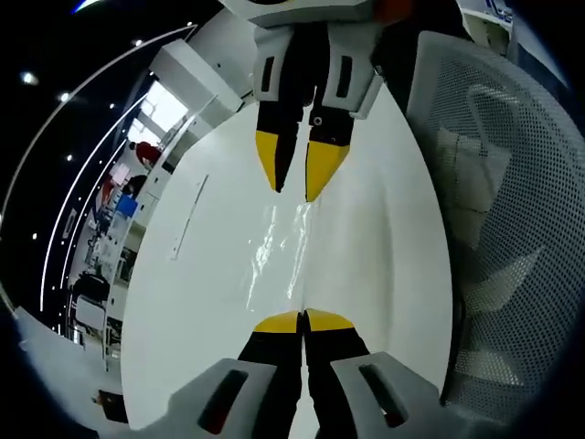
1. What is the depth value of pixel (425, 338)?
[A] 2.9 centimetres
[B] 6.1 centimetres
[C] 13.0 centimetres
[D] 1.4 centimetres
[C] 13.0 centimetres
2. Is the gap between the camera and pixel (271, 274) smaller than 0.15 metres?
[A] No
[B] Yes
[A] No
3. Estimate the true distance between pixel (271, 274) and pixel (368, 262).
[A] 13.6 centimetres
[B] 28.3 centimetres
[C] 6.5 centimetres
[A] 13.6 centimetres
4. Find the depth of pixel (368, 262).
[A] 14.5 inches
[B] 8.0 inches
[B] 8.0 inches
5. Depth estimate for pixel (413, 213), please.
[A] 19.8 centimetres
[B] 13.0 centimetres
[A] 19.8 centimetres
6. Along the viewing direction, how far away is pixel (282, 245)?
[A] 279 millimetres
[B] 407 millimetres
[A] 279 millimetres
